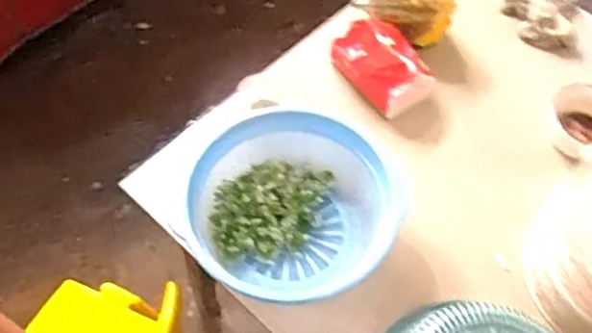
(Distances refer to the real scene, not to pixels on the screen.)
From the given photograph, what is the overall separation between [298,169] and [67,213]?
788 millimetres

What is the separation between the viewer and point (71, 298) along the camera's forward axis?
1.09 meters

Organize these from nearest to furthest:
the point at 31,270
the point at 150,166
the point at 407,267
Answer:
the point at 407,267 → the point at 150,166 → the point at 31,270

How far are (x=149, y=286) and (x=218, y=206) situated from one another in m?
0.64

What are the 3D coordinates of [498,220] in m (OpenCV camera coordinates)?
(0.278, 0.075, 0.856)

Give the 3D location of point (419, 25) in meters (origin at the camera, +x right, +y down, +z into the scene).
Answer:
(0.188, -0.214, 0.946)

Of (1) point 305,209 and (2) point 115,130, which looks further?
(2) point 115,130

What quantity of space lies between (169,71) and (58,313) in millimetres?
896

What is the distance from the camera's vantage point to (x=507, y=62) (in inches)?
39.80

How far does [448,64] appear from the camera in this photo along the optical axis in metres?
1.01

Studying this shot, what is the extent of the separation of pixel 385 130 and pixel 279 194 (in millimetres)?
203

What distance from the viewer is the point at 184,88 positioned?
1.79m

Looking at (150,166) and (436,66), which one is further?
(436,66)

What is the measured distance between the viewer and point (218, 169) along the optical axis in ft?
2.76

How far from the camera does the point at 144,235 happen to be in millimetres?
1427

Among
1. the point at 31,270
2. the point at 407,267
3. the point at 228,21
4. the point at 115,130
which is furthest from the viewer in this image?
the point at 228,21

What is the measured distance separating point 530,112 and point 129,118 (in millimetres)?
1164

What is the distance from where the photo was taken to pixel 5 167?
1531mm

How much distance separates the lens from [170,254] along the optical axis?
4.654 ft

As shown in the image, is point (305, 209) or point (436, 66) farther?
point (436, 66)

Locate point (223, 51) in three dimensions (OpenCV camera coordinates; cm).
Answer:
(-21.7, -34.4, 186.3)

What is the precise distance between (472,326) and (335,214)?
0.828 ft

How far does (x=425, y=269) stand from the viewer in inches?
32.08
